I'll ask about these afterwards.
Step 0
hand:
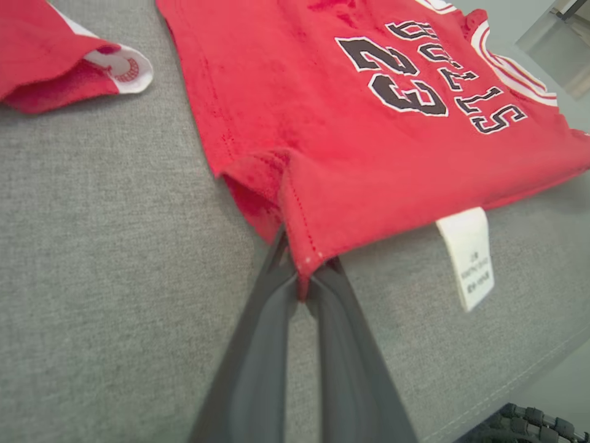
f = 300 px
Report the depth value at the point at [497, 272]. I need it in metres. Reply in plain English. The camera is 0.20 meters from the point at [497, 272].
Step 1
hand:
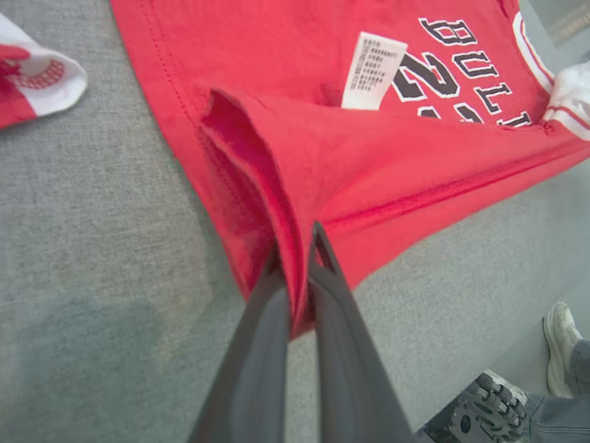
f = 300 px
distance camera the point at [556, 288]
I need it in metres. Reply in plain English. The depth is 0.29 meters.
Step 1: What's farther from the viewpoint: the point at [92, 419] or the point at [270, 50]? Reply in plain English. The point at [270, 50] is the more distant one.
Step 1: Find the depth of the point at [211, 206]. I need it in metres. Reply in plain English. It's 0.12 meters away.
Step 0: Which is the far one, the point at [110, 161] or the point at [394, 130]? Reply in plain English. Probably the point at [394, 130].
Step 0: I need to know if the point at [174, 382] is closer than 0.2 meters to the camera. Yes
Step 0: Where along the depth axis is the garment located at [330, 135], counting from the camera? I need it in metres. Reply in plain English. That's 0.18 meters.
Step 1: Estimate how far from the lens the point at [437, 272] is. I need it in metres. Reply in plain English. It's roughly 0.19 meters from the lens.
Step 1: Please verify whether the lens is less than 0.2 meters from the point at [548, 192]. No
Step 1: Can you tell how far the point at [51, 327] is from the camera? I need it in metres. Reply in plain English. It's about 0.09 meters away.
